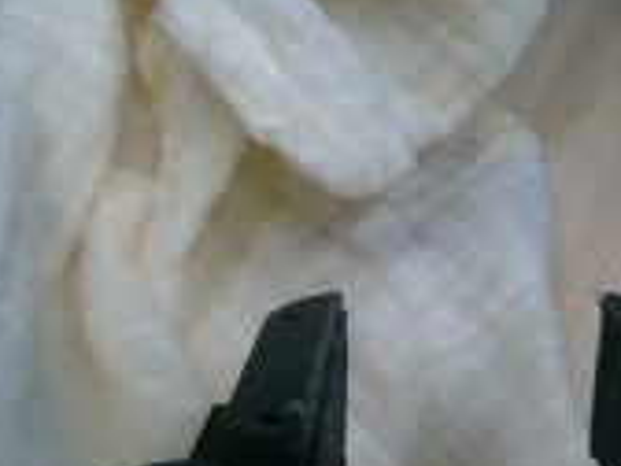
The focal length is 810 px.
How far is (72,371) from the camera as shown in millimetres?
137

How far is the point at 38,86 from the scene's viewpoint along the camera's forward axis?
154 millimetres

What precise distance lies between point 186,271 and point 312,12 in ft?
0.181

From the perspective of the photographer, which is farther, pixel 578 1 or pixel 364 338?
pixel 578 1

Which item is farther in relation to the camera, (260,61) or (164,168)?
(164,168)

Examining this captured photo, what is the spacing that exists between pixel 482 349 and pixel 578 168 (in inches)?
2.16

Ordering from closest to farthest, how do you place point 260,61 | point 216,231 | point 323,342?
point 323,342 → point 260,61 → point 216,231

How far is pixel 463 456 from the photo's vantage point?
13.8 cm

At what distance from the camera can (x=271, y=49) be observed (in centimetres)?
14.6

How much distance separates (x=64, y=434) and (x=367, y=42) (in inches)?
3.48

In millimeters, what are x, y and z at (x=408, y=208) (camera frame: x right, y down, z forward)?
(21, -5, 172)

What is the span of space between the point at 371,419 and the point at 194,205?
0.181 ft

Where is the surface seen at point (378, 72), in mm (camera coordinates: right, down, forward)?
(13, -30, 156)

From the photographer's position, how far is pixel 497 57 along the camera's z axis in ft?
0.510

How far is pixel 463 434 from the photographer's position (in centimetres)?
14.1

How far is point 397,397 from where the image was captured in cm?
14.6

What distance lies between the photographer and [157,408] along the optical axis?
0.434ft

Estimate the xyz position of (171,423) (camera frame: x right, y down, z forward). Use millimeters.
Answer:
(-22, 31, 131)

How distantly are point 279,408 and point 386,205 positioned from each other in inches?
4.05

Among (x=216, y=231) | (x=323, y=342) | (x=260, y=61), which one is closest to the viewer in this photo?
(x=323, y=342)

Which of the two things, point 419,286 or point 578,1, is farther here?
point 578,1

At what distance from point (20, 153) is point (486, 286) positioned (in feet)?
0.290

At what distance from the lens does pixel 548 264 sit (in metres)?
0.160
